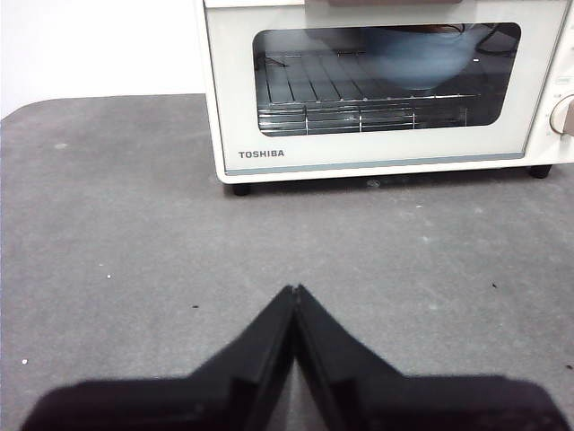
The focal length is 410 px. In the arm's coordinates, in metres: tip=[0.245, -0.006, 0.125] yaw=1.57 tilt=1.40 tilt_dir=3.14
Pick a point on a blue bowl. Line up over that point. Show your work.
Blue bowl: at (421, 56)
Going straight down, the gripper lands: below the picture
Offset right in the picture ≈ 0.103 m
Offset up in the picture ≈ 0.258 m
Picture right, in the arm's axes = (cos(yaw), sin(yaw)) = (cos(1.57), sin(1.57)) = (0.001, 1.000)
Picture up, in the arm's axes = (-sin(yaw), cos(yaw)) = (-1.000, 0.001)
Move = offset right · picture right + offset up · picture up = 0.103 · (0.001, 1.000) + 0.258 · (-1.000, 0.001) = (-0.258, 0.103) m
Target = tip + move = (0.245, -0.006) + (-0.258, 0.103) = (-0.013, 0.097) m
Length of the move = √((-0.258)² + 0.103²) = 0.278 m
Lined up before the move (within 0.02 m)? 0.278 ≥ 0.02, so no
